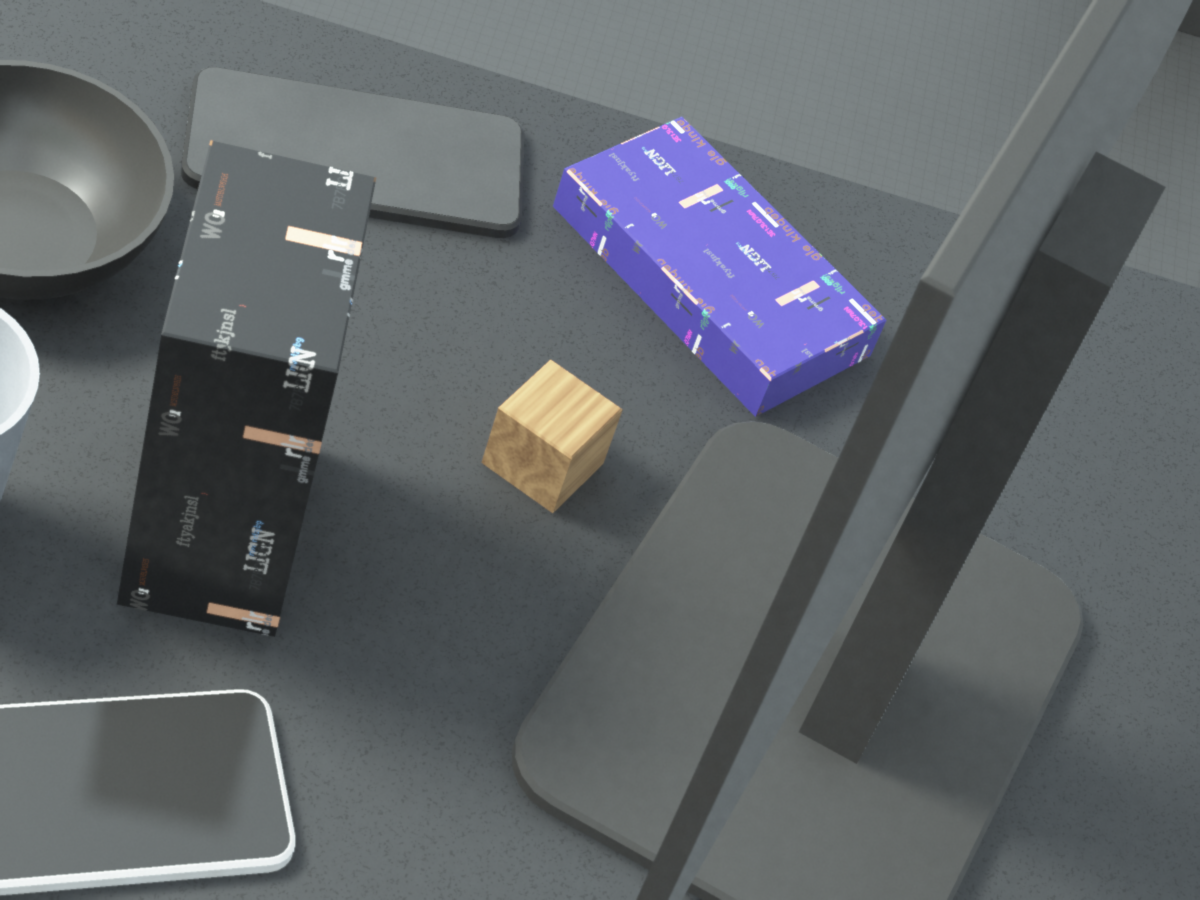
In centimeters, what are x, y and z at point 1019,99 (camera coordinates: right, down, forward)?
(39.9, -33.3, 272.4)

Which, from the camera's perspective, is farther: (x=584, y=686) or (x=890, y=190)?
(x=890, y=190)

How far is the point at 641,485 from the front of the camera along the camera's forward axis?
1159mm

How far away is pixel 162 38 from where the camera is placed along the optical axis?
4.135 ft

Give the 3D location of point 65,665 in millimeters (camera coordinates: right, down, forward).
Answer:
(-195, 79, 1043)

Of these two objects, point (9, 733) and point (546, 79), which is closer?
point (9, 733)

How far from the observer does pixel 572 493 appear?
114.7 cm

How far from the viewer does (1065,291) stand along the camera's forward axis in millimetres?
890

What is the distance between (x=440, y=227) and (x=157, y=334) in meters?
0.139

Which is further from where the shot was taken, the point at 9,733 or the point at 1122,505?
the point at 1122,505

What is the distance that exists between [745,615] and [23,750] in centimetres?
28.5

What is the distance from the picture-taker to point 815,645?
84.6cm

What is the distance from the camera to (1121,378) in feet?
4.138

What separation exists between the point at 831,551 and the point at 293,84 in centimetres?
64.5

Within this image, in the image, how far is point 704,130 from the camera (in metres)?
2.596

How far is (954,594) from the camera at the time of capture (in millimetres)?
1147

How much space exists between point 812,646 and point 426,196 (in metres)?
0.450
